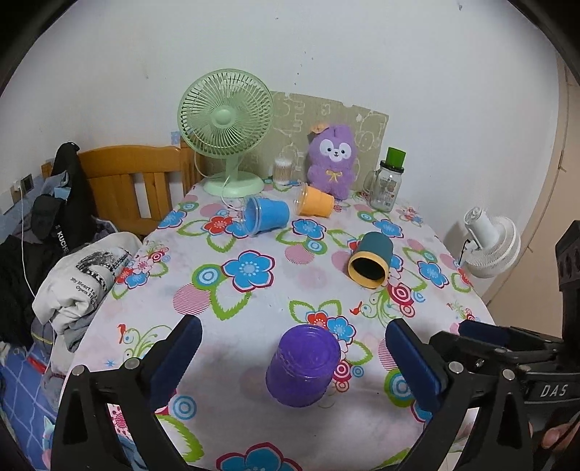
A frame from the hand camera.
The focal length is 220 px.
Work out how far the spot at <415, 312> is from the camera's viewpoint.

31.8cm.

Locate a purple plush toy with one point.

<332, 159>

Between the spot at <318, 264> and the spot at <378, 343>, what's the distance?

17.2cm.

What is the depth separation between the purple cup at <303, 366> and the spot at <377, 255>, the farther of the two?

17.0cm.

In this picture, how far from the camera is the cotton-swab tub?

64.1cm.

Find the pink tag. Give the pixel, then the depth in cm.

This image doesn't seem to have a pink tag in it.

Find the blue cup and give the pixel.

<266, 215>

